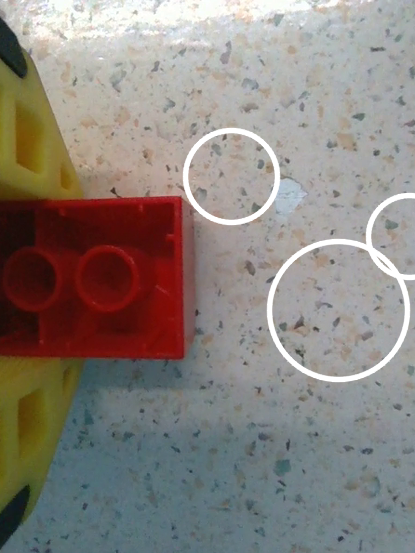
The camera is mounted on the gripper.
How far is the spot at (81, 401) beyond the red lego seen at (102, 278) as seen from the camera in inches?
0.9 inches.
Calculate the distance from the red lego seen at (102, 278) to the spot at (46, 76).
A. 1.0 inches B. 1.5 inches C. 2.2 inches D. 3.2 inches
C
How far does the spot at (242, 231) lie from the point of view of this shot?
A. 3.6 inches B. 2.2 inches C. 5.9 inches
A
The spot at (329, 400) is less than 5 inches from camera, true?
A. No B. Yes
B
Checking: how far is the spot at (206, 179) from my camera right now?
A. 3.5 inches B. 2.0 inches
A
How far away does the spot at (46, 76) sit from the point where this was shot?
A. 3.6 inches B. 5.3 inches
A
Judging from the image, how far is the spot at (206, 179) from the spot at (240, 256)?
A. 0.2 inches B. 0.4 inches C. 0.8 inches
C
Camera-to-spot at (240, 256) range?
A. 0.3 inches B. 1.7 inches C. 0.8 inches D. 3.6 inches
D
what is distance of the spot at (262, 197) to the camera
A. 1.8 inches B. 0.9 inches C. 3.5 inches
C
